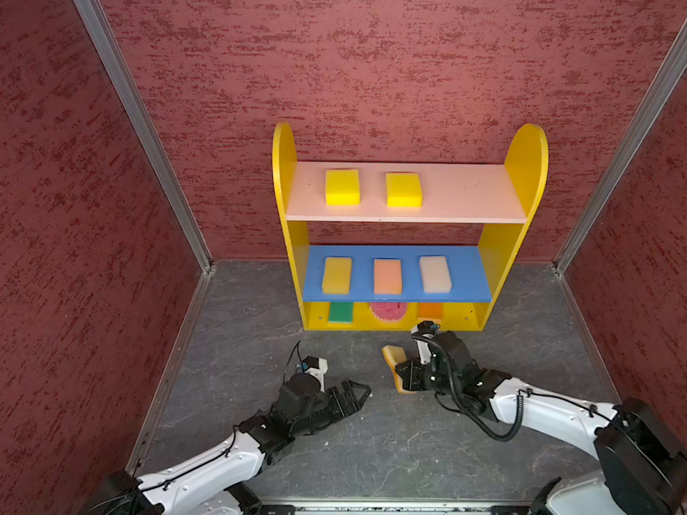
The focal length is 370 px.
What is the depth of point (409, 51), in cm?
78.6
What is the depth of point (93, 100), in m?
0.769
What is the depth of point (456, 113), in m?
0.889
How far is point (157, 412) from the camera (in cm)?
94.9
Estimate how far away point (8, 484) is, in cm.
58.3
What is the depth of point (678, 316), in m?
0.805
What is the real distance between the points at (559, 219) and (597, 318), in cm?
31.8
